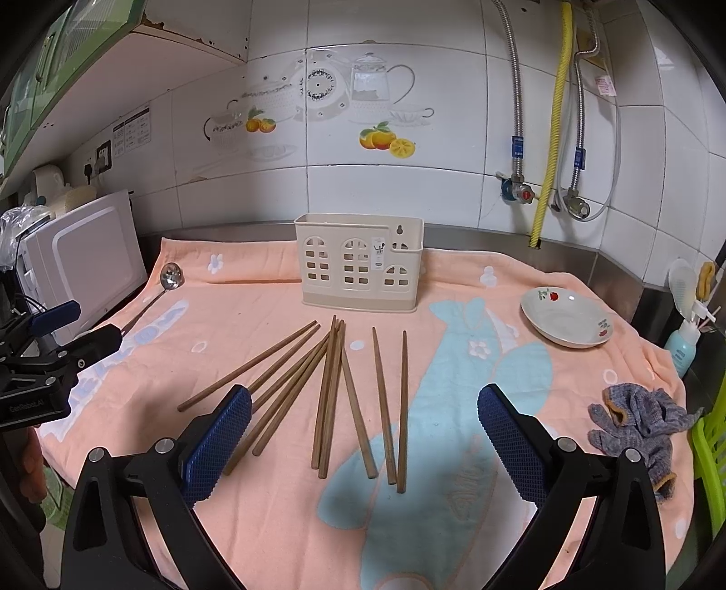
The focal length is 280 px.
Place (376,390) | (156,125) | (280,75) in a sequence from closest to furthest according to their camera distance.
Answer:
1. (376,390)
2. (280,75)
3. (156,125)

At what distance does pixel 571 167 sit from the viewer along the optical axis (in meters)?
0.366

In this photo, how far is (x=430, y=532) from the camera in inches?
6.47

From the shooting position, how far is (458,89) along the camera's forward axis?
14.04 inches

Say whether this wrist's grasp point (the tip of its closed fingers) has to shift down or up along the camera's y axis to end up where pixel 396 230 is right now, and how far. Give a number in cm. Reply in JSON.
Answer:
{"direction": "up", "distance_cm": 16.1}

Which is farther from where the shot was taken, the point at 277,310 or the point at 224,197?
the point at 224,197

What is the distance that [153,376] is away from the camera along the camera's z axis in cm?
29.6

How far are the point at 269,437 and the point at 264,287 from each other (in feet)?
1.100

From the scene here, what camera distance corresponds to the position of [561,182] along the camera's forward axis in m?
0.393

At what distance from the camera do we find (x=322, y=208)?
50.6 cm

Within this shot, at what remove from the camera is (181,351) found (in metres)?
0.347

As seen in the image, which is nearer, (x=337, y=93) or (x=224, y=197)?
(x=337, y=93)

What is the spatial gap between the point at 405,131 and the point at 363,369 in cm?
39.8

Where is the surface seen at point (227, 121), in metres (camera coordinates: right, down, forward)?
(-0.270, -0.373, 0.417)

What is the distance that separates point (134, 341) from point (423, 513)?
0.490 meters

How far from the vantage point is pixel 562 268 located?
1.550 ft

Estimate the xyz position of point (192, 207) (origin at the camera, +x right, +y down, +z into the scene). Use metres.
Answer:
(-0.385, -0.229, 0.520)

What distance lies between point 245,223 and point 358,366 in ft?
1.263

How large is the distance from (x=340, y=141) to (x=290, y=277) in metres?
0.273

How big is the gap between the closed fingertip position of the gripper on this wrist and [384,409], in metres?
0.166

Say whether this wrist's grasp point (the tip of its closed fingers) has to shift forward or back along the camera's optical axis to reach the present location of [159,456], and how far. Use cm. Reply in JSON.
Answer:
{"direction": "back", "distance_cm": 7.4}

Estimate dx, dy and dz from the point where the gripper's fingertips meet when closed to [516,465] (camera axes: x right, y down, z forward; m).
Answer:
(0.048, 0.014, -0.060)

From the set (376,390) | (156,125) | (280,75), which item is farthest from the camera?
(156,125)

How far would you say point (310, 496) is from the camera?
195 millimetres

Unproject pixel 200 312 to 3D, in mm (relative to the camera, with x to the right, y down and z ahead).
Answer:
(-289, 8, 439)

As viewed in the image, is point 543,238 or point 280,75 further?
point 543,238

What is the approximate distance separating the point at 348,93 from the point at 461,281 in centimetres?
41.0
